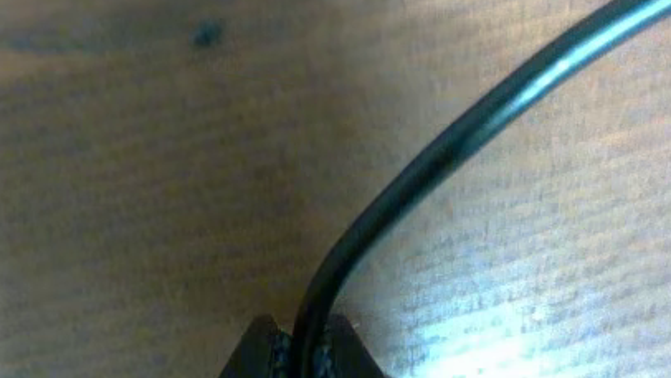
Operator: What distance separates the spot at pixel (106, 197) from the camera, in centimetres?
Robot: Somewhere near 9.6 centimetres.
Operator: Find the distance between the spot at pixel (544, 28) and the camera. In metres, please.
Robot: About 0.103 metres.
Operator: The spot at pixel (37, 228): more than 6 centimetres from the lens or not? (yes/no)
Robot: yes
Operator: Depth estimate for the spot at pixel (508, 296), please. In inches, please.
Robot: 4.2 inches from the camera.
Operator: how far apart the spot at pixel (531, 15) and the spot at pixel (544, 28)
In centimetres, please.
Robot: They're about 0.4 centimetres apart.
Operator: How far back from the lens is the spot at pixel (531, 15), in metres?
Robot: Somewhere near 0.102 metres.
